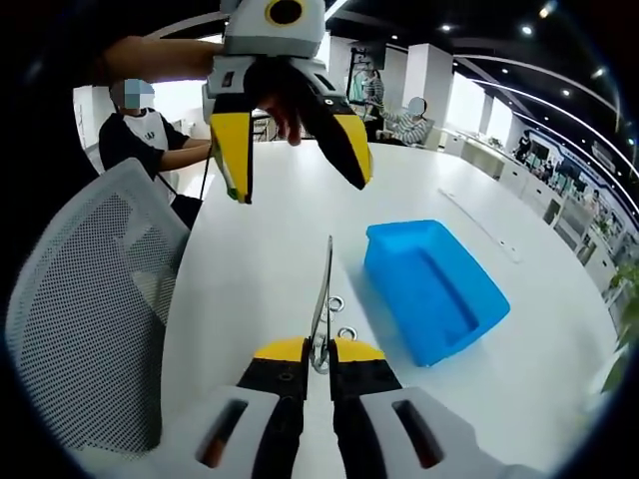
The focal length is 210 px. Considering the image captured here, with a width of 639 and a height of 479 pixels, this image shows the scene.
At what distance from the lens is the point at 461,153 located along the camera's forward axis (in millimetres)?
2336

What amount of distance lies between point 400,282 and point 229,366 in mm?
176

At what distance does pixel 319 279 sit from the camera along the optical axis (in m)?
0.24

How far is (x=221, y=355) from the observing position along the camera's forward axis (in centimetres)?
16.0

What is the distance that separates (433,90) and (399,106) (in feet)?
2.88

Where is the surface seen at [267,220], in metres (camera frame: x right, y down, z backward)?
(-0.086, -0.037, -0.327)

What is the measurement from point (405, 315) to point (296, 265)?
0.464 ft

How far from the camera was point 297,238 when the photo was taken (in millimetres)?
299

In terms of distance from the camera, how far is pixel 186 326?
17.5 cm

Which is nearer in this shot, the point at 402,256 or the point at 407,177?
the point at 402,256

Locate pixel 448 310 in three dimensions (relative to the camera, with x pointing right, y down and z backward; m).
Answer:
(0.153, 0.081, -0.211)

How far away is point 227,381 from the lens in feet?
0.47

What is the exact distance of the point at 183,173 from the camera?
2.33 metres

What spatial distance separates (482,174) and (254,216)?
3.447 ft

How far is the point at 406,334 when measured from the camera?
179mm

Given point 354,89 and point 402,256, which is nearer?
point 402,256

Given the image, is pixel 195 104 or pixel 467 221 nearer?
pixel 467 221

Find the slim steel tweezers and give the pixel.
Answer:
[323,294]
